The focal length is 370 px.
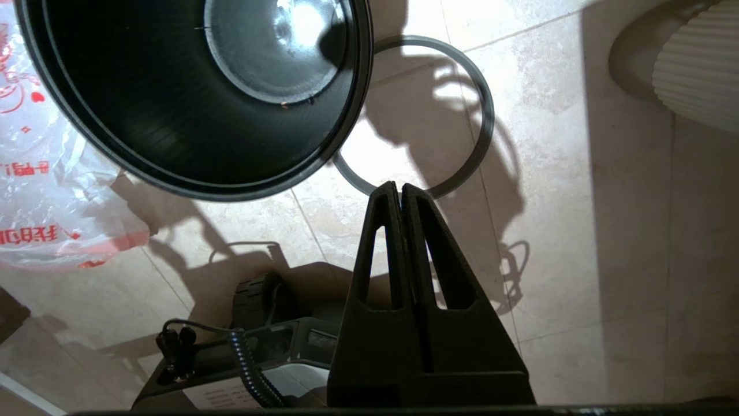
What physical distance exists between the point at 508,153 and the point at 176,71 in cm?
48.2

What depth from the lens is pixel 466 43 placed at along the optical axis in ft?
1.687

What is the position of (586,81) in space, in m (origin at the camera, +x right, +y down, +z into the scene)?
(0.321, -0.189, 0.539)

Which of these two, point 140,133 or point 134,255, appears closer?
point 140,133

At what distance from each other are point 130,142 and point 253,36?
24.4 cm

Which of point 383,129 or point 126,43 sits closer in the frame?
point 126,43

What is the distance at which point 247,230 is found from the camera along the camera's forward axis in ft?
2.137

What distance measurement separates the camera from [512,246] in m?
0.675

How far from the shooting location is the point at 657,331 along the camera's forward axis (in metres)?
0.768

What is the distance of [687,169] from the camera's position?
60.2 centimetres

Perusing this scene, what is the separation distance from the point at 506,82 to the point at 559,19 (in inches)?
4.02

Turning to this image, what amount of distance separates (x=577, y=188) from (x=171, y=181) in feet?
1.981

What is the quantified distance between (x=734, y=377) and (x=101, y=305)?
1379 millimetres

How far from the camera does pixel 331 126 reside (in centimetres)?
32.6

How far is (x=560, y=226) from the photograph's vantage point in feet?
2.152

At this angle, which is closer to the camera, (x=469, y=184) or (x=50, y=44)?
(x=50, y=44)

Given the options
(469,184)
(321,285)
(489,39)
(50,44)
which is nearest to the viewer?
(50,44)

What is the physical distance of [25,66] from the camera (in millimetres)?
499

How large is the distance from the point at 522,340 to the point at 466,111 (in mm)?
515

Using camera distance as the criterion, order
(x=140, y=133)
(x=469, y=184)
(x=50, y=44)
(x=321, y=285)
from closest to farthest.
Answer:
(x=50, y=44) → (x=140, y=133) → (x=469, y=184) → (x=321, y=285)

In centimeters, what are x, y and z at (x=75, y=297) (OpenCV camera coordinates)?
(-57.5, 17.3, 71.5)

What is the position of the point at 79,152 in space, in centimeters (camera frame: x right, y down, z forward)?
(-39.9, -7.8, 50.3)

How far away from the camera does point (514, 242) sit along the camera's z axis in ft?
2.201
